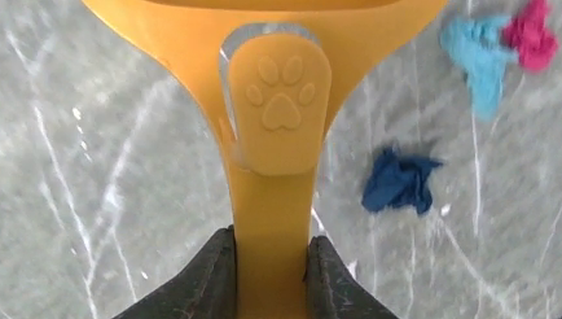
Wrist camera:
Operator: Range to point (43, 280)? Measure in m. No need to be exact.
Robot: Close to 0.39 m.
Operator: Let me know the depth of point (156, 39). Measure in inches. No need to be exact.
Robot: Estimated at 5 in.
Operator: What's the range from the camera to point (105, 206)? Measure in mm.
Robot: Close to 380 mm.
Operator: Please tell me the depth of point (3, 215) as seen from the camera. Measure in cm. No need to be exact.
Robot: Looks like 37 cm.
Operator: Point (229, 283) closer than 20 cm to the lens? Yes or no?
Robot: Yes.
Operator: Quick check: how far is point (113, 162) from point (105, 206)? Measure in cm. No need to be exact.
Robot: Roughly 3 cm in a straight line.
